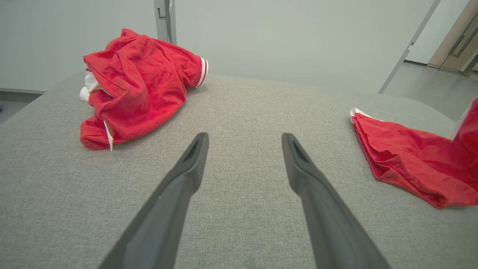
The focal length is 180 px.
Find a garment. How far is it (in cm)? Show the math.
Location: (142, 72)
Edges: (106, 47), (160, 124)
Size in the image = √((160 − 106)² + (124 − 47)²) = 94 px
Physical size ≈ 13.9 cm
Distance from the camera = focal length × physical size ÷ size in the image = 180 × 13.9 ÷ 94 = 26.6 cm
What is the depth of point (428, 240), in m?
0.207
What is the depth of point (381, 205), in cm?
22.5
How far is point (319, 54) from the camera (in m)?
0.710
